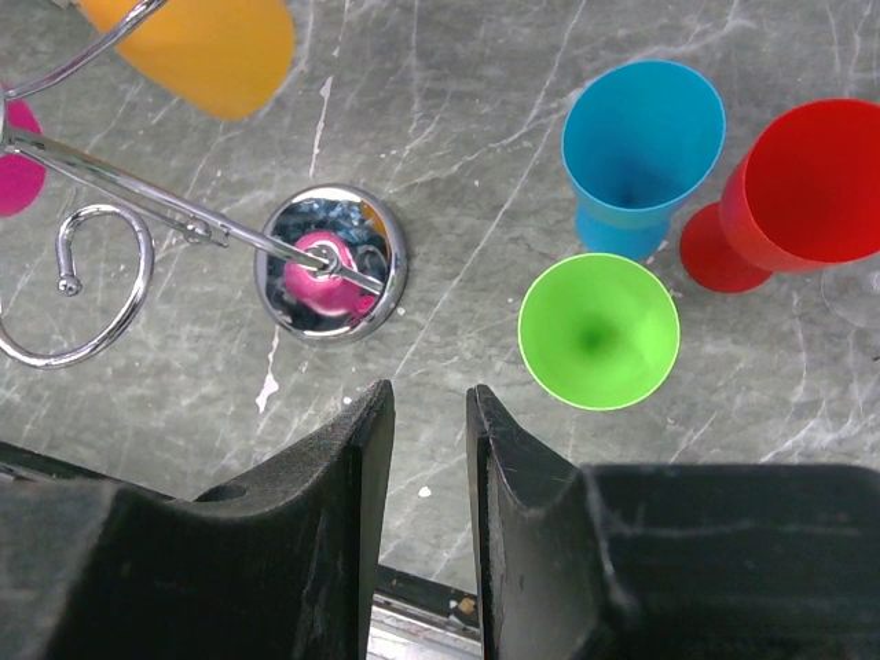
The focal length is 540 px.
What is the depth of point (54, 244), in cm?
57.6
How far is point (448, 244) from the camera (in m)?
0.477
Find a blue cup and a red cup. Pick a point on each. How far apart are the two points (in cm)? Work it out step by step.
Blue cup: at (641, 138), depth ≈ 34.9 cm
Red cup: at (805, 179), depth ≈ 31.9 cm
Gap in the image plane ≈ 9.4 cm
Depth gap = 34.9 - 31.9 = 3.0 cm
Distance = sqrt(gap in the image plane^2 + depth gap^2) = sqrt(9.4^2 + 3.0^2) = 9.9 cm
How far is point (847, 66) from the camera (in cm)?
41.5
